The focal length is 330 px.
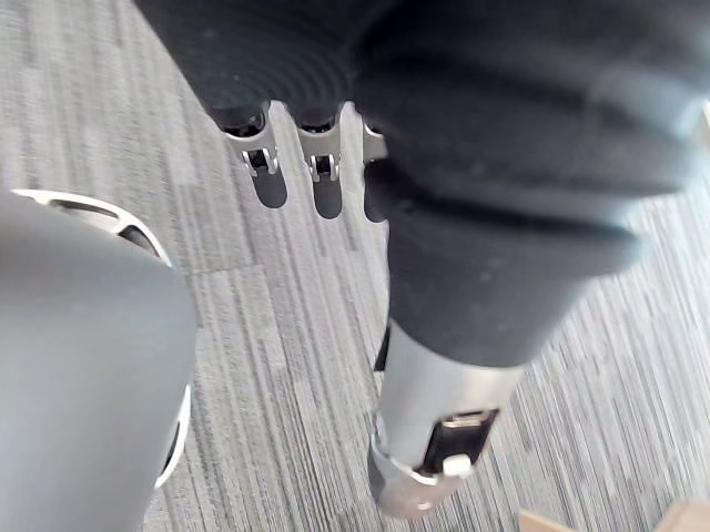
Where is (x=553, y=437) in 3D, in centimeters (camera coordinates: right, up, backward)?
(51.0, -43.8, -91.9)

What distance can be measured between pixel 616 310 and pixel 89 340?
1488 millimetres

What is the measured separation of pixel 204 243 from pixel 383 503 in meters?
0.564

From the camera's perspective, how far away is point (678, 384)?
133.9 centimetres

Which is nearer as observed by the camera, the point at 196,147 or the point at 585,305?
the point at 196,147

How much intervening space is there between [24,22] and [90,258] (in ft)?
2.306

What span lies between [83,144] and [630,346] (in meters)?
1.613

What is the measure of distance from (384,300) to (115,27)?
682 millimetres

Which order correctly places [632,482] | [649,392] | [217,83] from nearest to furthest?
[217,83] → [632,482] → [649,392]

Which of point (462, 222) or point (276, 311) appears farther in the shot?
point (276, 311)

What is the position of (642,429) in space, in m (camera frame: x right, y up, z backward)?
(0.949, -0.525, -1.153)

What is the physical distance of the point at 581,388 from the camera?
3.368ft

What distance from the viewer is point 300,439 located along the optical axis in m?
0.586

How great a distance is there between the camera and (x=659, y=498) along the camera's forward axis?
1.129 metres

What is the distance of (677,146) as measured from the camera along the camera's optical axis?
0.046 metres

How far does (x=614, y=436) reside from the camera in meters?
1.063

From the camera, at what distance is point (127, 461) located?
4.32 inches

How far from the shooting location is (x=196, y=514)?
1.610 ft

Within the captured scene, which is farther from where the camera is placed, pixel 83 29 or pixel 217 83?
pixel 83 29

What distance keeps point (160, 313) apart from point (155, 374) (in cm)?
2.2

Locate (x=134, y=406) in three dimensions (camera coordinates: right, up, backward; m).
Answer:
(-0.075, -0.043, -0.110)

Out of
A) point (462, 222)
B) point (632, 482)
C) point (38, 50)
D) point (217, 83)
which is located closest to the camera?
point (462, 222)

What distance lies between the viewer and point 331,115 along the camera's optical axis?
0.389ft
